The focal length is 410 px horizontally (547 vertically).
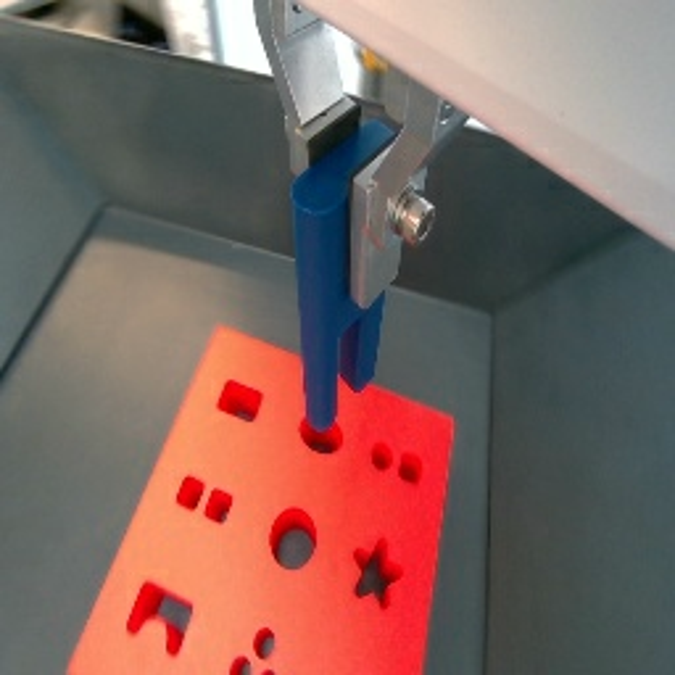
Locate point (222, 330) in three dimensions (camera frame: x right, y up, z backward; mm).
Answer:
(-102, 5, -393)

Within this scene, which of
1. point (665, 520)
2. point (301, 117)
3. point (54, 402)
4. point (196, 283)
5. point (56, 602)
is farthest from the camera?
point (196, 283)

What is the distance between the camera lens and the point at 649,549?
0.911 feet

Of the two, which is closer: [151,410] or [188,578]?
[188,578]

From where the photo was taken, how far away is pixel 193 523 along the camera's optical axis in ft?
1.044

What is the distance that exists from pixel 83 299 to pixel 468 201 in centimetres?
42.7

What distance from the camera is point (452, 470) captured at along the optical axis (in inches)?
15.66

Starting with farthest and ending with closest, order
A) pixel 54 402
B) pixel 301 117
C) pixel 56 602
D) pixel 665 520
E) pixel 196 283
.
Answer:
pixel 196 283, pixel 54 402, pixel 56 602, pixel 665 520, pixel 301 117

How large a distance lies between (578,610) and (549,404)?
5.17 inches

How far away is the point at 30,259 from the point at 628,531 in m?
0.593

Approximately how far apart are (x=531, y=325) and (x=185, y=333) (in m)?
0.368

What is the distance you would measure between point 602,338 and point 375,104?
261 mm

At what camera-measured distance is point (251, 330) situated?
453 mm

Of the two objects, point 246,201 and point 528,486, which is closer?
point 528,486

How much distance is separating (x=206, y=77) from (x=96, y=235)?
226mm

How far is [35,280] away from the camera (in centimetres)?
45.3

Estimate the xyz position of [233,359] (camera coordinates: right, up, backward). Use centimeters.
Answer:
(-8.9, -1.6, -38.1)

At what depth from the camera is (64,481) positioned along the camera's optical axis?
1.237 ft

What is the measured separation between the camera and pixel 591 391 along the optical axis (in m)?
0.348

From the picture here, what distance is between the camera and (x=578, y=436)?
34.3 cm

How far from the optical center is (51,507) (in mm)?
366

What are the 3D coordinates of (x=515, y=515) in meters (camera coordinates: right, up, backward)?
(0.163, -0.117, -0.358)

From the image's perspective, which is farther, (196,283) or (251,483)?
(196,283)
